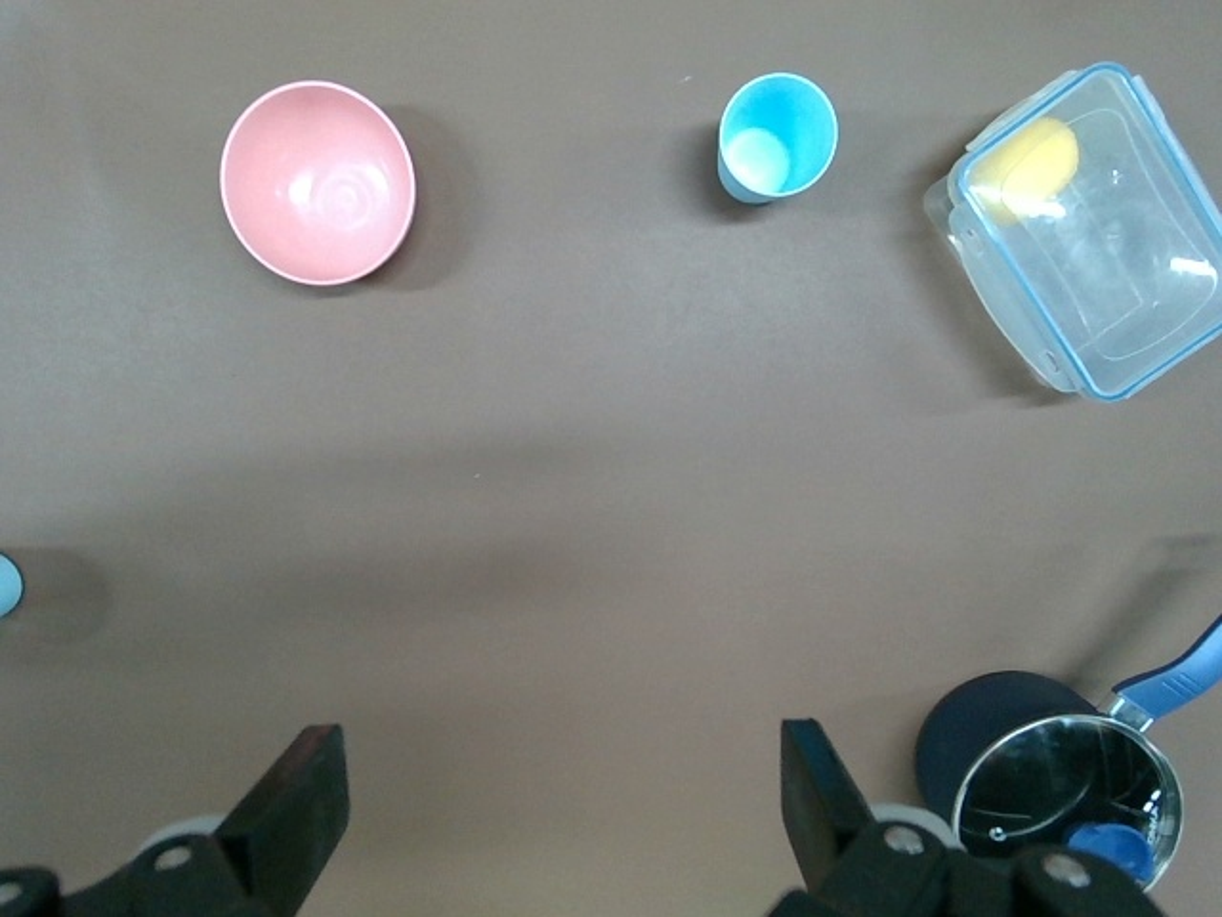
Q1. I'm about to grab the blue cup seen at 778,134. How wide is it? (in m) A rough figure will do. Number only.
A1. 0.08

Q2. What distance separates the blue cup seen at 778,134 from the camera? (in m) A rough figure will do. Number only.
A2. 0.54

